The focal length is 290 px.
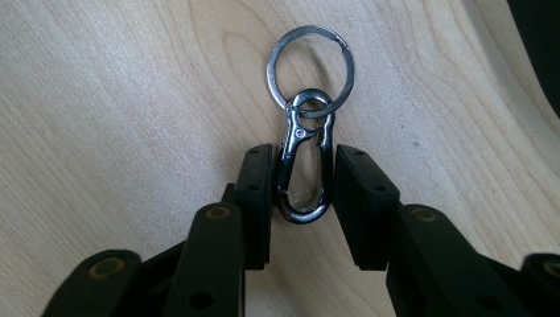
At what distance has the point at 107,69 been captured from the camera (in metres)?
0.10

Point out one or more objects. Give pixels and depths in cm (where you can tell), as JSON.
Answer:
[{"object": "small metal carabiner clip", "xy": [301, 173], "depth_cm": 9.9}, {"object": "split key ring", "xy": [311, 62]}]

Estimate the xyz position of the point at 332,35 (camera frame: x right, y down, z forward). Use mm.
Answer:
(19, -43, 100)

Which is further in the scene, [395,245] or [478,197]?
[478,197]

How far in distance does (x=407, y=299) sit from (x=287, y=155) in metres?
0.05

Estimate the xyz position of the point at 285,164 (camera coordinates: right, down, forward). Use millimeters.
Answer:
(2, 2, 91)

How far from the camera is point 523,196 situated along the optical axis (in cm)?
11.8

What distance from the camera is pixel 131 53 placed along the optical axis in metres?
0.10

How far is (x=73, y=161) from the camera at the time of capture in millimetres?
102

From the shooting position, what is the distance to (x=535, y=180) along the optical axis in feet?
0.38

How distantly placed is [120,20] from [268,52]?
0.05 metres

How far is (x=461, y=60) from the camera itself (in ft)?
0.35

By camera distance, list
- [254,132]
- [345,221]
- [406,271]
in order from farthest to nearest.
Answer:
[254,132] > [345,221] > [406,271]

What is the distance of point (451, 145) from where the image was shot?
0.11 metres

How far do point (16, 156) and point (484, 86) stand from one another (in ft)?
0.57

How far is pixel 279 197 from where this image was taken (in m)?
0.09

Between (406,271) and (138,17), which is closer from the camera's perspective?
(406,271)

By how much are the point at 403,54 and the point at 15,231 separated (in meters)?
0.16
